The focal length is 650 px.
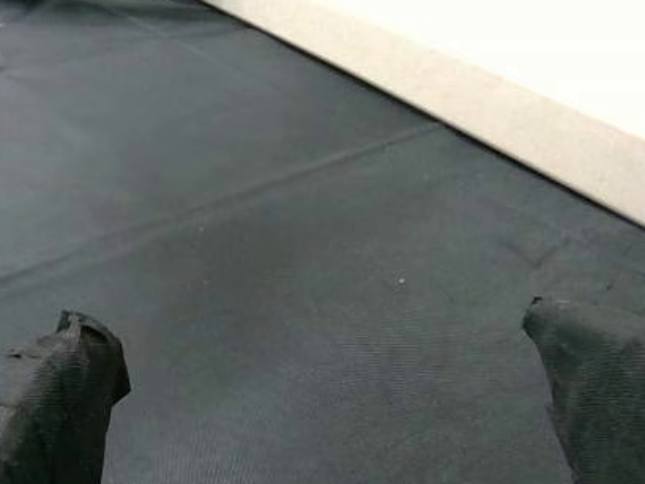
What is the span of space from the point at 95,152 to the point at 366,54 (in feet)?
0.565

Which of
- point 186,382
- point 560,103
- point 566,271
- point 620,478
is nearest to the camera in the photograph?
point 620,478

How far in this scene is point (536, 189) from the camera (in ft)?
0.940

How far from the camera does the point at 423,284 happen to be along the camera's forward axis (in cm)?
21.6

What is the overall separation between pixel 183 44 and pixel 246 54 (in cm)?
4.2

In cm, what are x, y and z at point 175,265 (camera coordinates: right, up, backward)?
(-4.8, -0.8, -21.1)

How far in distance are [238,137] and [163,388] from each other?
0.155 meters

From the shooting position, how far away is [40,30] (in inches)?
15.87

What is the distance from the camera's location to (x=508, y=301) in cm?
21.5

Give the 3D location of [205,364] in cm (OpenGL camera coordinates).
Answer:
(-3.2, -3.4, -17.5)

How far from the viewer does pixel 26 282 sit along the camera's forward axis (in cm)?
19.7

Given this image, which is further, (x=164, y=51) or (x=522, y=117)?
(x=164, y=51)

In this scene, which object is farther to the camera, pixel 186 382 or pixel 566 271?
pixel 566 271

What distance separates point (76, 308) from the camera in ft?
0.623

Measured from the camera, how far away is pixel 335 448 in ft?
0.514

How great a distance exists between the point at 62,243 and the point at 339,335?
3.98 inches

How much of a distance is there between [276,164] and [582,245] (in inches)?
4.97

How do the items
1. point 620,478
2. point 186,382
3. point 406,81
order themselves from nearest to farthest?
point 620,478, point 186,382, point 406,81

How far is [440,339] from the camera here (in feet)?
0.637

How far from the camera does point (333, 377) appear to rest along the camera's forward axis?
0.176 metres

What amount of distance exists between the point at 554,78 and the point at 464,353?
0.163m

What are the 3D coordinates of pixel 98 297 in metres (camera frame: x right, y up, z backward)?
(-0.069, -0.017, -0.195)

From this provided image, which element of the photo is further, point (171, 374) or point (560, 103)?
point (560, 103)
